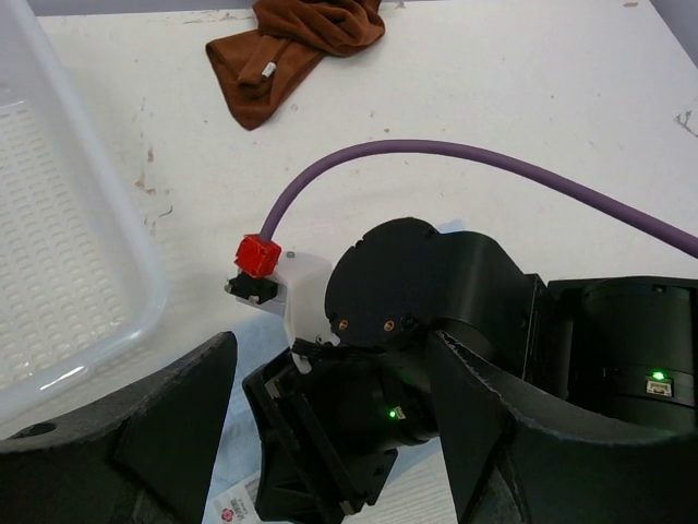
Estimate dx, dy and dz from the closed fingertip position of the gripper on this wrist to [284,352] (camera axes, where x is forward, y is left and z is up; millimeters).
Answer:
(104, 34, -27)

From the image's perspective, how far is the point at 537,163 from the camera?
513 millimetres

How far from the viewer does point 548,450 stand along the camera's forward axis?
0.061m

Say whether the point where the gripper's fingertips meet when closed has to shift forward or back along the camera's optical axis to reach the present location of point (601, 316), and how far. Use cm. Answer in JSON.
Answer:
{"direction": "forward", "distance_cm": 2.3}

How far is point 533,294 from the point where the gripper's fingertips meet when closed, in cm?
8.6

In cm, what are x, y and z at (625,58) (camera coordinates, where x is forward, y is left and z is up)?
(62.2, -39.9, 30.6)

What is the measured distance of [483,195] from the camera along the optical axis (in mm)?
480

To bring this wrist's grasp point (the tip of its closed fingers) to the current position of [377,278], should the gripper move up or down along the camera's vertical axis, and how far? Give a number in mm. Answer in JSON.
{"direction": "up", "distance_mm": 19}

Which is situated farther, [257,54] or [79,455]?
[257,54]

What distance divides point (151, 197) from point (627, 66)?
0.671 meters

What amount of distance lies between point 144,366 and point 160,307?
11.0cm

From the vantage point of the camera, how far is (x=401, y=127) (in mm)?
495

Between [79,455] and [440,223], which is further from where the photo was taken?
[440,223]

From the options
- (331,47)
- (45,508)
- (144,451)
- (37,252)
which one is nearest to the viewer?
(45,508)

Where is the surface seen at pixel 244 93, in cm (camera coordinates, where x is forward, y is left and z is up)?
(45.8, 12.0, 18.6)

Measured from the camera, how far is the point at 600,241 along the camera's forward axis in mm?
486

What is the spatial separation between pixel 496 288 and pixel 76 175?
1.315ft

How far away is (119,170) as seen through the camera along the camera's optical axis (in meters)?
0.412

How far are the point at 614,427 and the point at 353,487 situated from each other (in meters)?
0.193

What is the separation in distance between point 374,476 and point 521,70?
548 mm

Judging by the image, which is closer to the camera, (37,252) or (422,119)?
(37,252)

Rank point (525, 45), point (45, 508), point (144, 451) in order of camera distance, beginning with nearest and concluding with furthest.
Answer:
point (45, 508), point (144, 451), point (525, 45)

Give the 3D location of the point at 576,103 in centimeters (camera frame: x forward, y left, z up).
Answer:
(56.7, -29.7, 21.8)

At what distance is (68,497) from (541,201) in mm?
514

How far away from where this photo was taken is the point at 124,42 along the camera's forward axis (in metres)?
0.469

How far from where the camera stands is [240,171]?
435 millimetres

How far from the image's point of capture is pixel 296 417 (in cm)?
23.3
